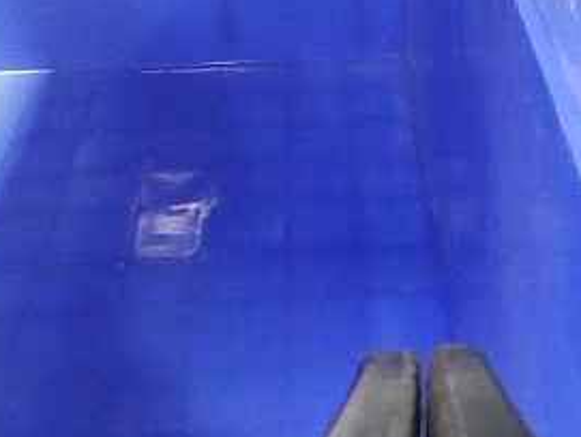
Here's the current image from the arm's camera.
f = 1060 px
How far is the blue bin at column 52, row 328 located from the spot at column 442, row 423? Report lengths in mm. Reply in plain English.
The spot at column 442, row 423 lies at a distance from the blue bin at column 52, row 328 of about 323 mm.
Can you estimate how far the spot at column 3, row 58 is from the spot at column 279, row 431? Report lengths in mm. Reply in plain English.
Going straight from the spot at column 279, row 431 to the spot at column 3, row 58 covers 283 mm.
Give an estimate of the distance between the spot at column 549, row 211 and the spot at column 408, row 243. Report lengths in mm. Reply in plain English.
The distance separating the spot at column 549, row 211 and the spot at column 408, row 243 is roughly 209 mm.
